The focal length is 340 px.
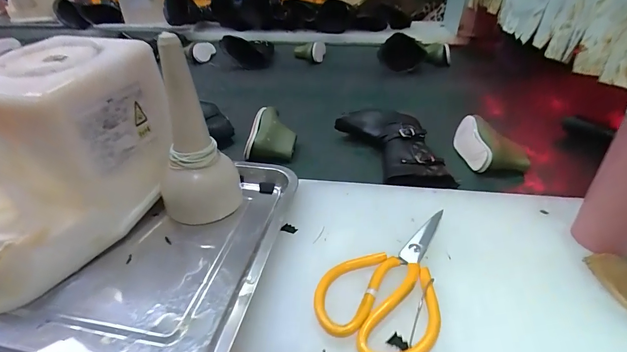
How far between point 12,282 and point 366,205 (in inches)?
13.53

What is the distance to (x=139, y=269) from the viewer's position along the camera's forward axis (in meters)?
0.342

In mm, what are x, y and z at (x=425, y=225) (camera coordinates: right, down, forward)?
(122, 54, 368)

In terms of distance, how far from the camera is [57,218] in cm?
32.0

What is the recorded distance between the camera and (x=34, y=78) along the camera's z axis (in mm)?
288

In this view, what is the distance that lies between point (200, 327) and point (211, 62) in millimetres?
883

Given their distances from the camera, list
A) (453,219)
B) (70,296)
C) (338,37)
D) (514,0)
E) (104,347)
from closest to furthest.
(104,347)
(70,296)
(453,219)
(514,0)
(338,37)

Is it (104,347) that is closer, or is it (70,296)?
(104,347)

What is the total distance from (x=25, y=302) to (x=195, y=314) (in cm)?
15.3

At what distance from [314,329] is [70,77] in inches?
12.04

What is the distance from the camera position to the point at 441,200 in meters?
0.410

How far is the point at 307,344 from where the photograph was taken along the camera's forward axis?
26.8 centimetres

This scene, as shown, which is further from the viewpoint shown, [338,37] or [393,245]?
[338,37]

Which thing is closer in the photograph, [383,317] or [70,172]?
[383,317]

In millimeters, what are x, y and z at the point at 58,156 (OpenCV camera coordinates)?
(-229, -17, 304)

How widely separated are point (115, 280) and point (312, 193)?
9.08 inches

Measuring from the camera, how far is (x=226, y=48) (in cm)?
91.0

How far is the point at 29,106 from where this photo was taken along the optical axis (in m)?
0.284

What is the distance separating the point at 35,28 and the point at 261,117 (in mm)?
1185

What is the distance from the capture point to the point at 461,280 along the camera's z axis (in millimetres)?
323

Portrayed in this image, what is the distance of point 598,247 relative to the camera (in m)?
0.355

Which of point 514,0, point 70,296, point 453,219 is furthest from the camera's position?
point 514,0

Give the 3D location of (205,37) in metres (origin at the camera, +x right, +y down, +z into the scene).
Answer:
(-0.356, -0.455, 1.109)
